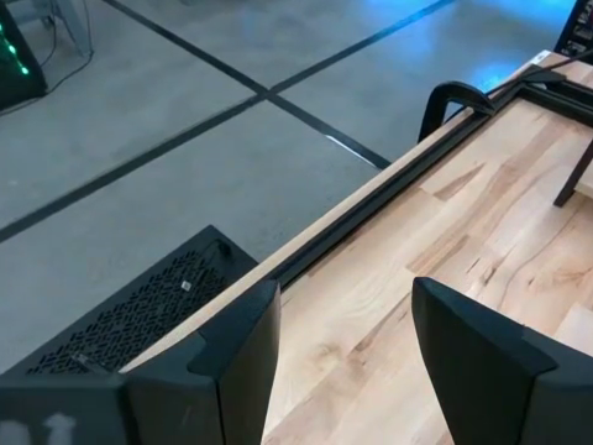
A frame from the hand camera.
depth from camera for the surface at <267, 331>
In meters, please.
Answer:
~0.09 m
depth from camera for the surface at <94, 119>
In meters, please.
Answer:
~2.16 m
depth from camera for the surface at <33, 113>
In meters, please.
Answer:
~2.23 m
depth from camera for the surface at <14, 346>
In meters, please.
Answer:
~1.33 m
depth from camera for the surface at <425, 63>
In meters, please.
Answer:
~2.43 m
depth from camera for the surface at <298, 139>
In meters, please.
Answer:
~1.98 m
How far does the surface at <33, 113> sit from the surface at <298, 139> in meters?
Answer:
~1.48 m
